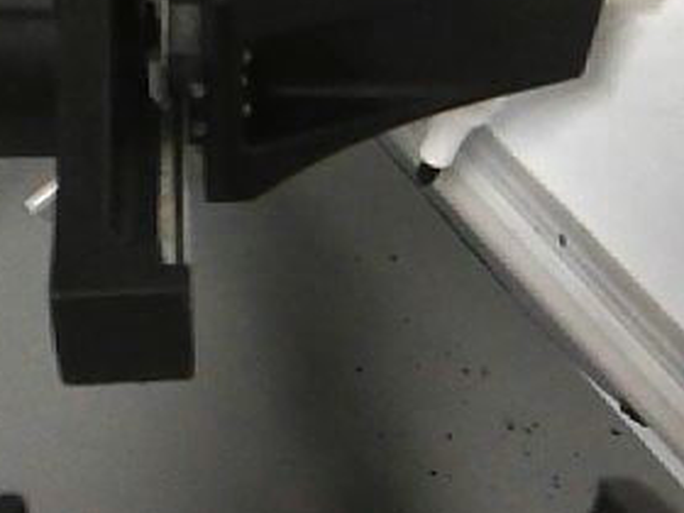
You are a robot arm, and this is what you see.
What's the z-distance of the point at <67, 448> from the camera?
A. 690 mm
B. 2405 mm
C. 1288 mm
C. 1288 mm

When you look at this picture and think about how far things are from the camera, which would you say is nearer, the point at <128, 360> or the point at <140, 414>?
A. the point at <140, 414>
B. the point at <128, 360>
B. the point at <128, 360>

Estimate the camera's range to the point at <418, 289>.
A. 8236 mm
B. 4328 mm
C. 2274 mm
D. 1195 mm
D. 1195 mm

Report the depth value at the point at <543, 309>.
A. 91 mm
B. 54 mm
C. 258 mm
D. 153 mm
C. 258 mm

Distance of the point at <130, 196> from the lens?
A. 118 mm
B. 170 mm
B. 170 mm

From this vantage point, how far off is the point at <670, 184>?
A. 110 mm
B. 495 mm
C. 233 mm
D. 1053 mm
C. 233 mm

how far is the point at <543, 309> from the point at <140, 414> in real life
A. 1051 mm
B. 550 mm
A. 1051 mm

